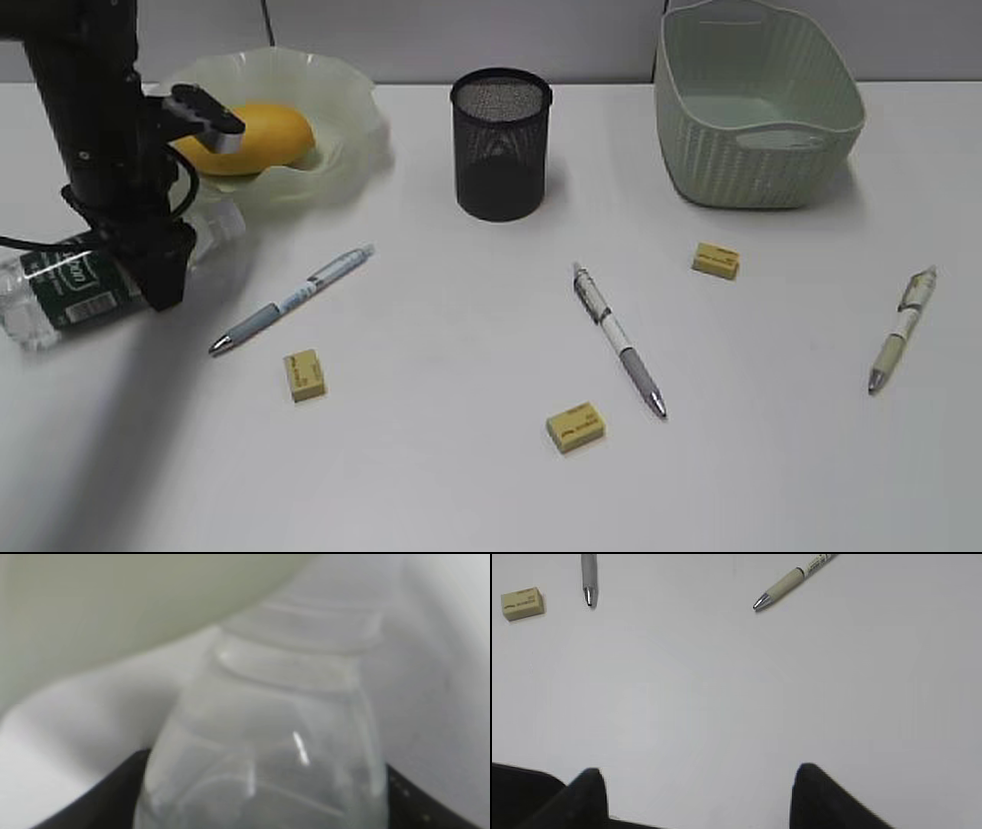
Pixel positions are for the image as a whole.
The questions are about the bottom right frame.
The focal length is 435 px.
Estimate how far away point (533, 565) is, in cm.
40.7
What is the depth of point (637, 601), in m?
0.387
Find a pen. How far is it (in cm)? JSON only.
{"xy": [815, 561], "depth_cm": 38.4}
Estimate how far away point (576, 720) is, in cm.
34.6
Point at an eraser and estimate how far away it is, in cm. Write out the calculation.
Location: (522, 603)
Edges: (519, 590), (526, 617)
Size in pixels = √((526 - 519)² + (617 - 590)²) = 28 px
Actual size ≈ 2.4 cm
Depth = focal length · actual size / size in pixels = 435 · 2.4 / 28 = 37.3 cm
